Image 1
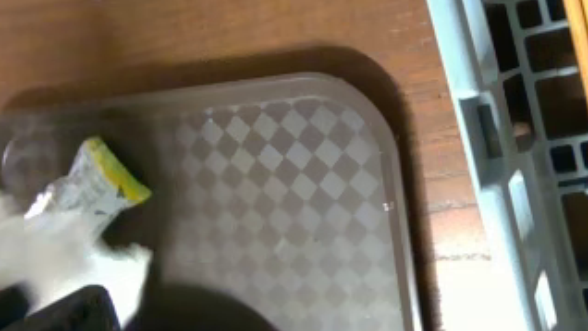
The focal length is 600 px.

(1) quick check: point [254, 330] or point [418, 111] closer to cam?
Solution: point [418, 111]
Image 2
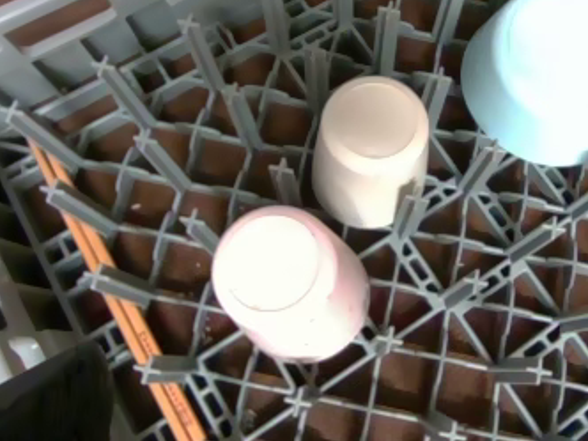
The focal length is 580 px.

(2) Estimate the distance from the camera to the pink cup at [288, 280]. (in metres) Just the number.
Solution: 0.257
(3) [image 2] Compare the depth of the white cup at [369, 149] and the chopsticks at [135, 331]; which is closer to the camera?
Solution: white cup
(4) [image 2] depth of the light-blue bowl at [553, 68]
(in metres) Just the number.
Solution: 0.309
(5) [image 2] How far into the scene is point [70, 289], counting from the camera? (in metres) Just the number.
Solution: 0.391
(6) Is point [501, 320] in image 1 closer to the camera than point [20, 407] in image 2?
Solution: No.
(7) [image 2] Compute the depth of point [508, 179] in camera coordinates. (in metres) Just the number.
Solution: 0.380
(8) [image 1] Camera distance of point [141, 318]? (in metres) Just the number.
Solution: 0.411
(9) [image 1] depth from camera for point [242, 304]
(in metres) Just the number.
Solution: 0.371
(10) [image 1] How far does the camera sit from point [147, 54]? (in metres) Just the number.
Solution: 0.370
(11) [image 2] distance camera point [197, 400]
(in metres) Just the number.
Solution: 0.361
